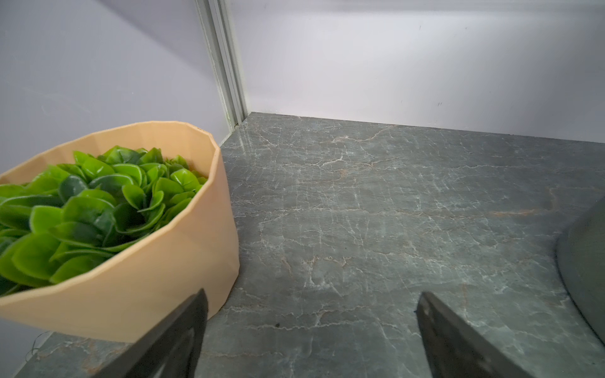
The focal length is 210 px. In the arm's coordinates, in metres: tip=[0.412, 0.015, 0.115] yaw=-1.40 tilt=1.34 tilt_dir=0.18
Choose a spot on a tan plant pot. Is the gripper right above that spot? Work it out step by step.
Tan plant pot: pixel (112, 302)
Where the gripper would land: (307, 369)
Error right in the picture: about -0.090 m
Error up in the picture: about 0.005 m
Picture right, in the arm's axes = (cos(yaw), sin(yaw)) = (cos(-1.40), sin(-1.40)) = (0.170, -0.985)
Picture up, in the arm's axes = (-sin(yaw), cos(yaw)) = (0.985, 0.170)
Move = error right * picture right + error up * picture up = -0.090 * (0.170, -0.985) + 0.005 * (0.985, 0.170) = (-0.010, 0.089) m
New position = tip + move = (0.412, 0.015) + (-0.010, 0.089) = (0.402, 0.104) m
Distance to move = sqrt((-0.010)^2 + 0.089^2) = 0.090 m
Lined up (within 0.02 m)? 0.090 >= 0.02, so no
